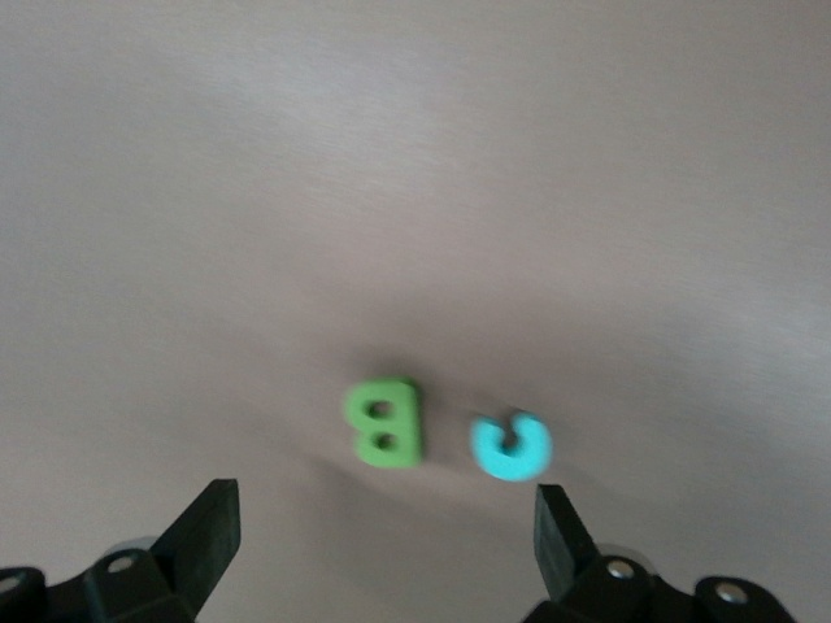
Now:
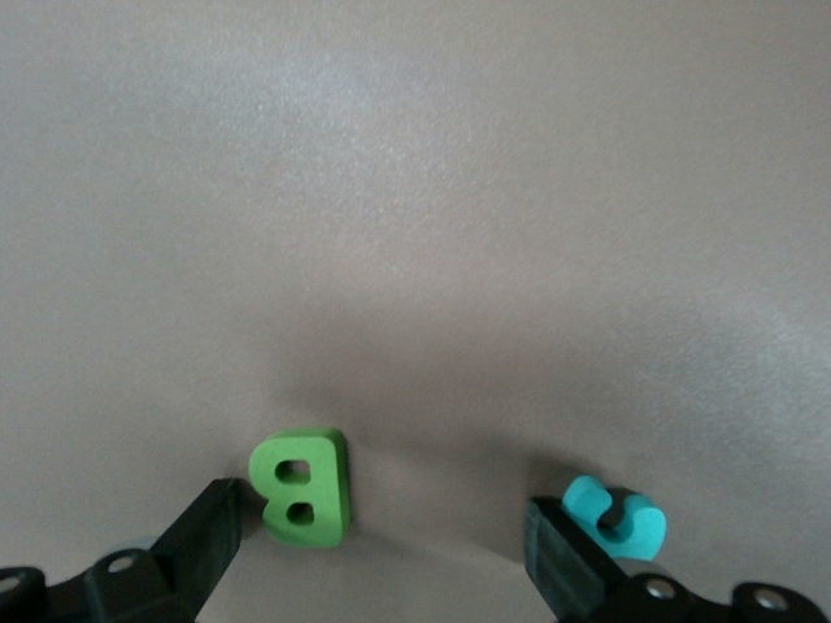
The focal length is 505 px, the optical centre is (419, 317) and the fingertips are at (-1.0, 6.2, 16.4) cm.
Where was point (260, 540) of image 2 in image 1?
[351, 461]
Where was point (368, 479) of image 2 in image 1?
[438, 418]
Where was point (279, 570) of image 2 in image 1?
[366, 488]
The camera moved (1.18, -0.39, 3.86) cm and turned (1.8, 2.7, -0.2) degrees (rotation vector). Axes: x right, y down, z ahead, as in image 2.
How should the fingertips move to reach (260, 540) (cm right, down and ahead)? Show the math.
Same point in image 1: (351, 461)
Lens distortion: small
Without the rotation = (351, 461) rotated by (-1.8, -2.7, 0.2) degrees = (325, 479)
Disparity in x = 325 − 260 = 65 px
Pixels from centre = 325 − 419 = -94 px
Depth = (focal length × move right − pixels from centre × move ahead) / disparity = (505 × 1.18 − (-94) × 3.86) / 65 = (595.9 − (-362.84)) / 65 = 958.74 / 65 = 14.7 cm
Right of the camera = (x − centre x) × depth / focal length = (260 − 419) × 14.7 / 505 = -4.6 cm
Down from the camera = (y − centre y) × depth / focal length = (540 − 317) × 14.7 / 505 = 6.5 cm
From the fingertips = (right, down, depth) − fingertips = (-4.6, 6.5, 14.7) − (-1.0, 6.2, 16.4) = (-3.6, 0.3, -1.7) cm
Would the fingertips close on that exact spot? maybe
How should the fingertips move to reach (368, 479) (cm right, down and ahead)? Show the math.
Same point in image 1: (438, 418)
Lens distortion: small
Without the rotation = (438, 418) rotated by (-1.8, -2.7, 0.2) degrees = (414, 435)
Disparity in x = 414 − 368 = 46 px
Pixels from centre = 414 − 419 = -5 px
Depth = (focal length × move right − pixels from centre × move ahead) / disparity = (505 × 1.18 − (-5) × 3.86) / 46 = (595.9 − (-19.3)) / 46 = 615.2 / 46 = 13.4 cm
Right of the camera = (x − centre x) × depth / focal length = (368 − 419) × 13.4 / 505 = -1.4 cm
Down from the camera = (y − centre y) × depth / focal length = (479 − 317) × 13.4 / 505 = 4.3 cm
From the fingertips = (right, down, depth) − fingertips = (-1.4, 4.3, 13.4) − (-1.0, 6.2, 16.4) = (-0.4, -1.9, -3.0) cm
Would the fingertips close on that exact spot? no
